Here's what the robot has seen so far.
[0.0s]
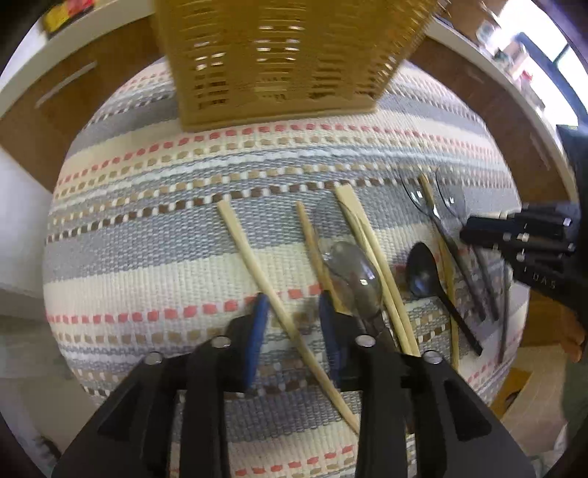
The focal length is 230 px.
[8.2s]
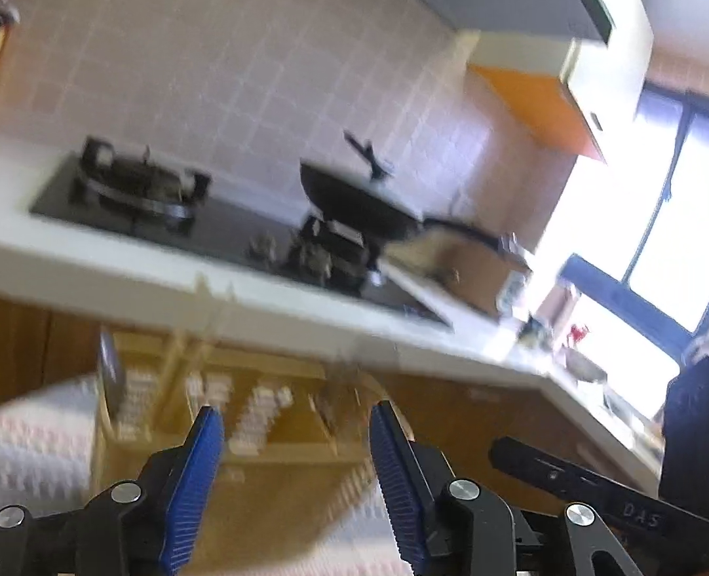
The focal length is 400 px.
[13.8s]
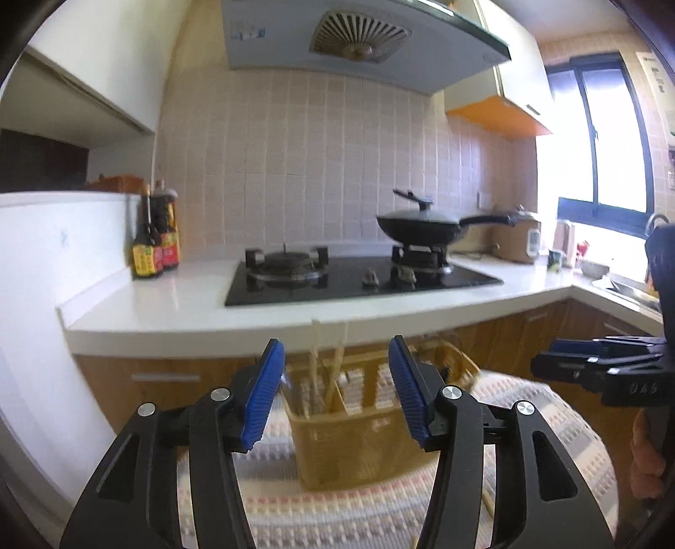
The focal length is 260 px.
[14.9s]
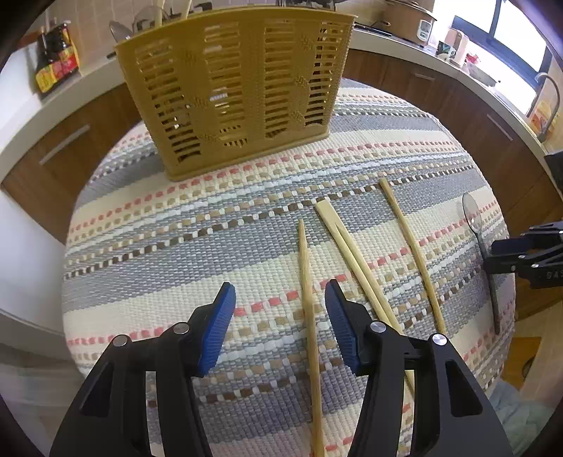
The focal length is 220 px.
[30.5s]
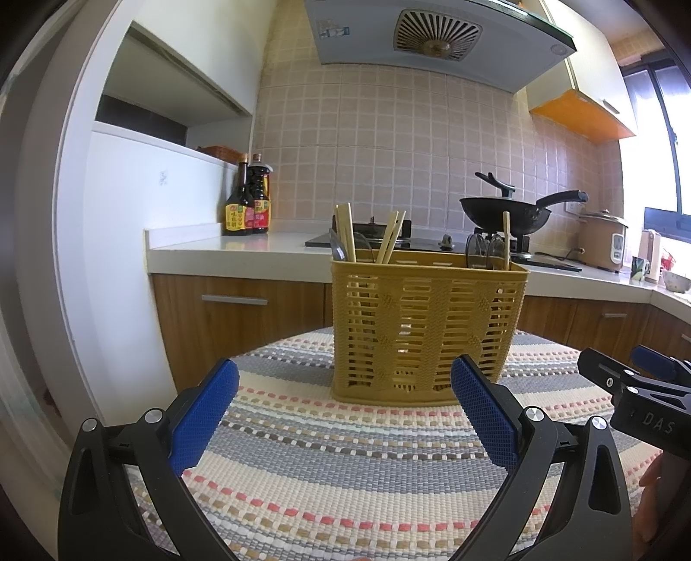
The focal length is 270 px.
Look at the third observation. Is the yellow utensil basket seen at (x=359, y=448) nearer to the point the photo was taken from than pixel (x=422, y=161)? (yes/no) yes
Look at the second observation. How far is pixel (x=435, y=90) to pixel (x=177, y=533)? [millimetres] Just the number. 1266
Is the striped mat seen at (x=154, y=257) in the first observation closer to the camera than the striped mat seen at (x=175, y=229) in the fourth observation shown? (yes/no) yes
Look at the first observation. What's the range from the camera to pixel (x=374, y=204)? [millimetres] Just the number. 161
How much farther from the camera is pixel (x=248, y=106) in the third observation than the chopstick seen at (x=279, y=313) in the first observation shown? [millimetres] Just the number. 640
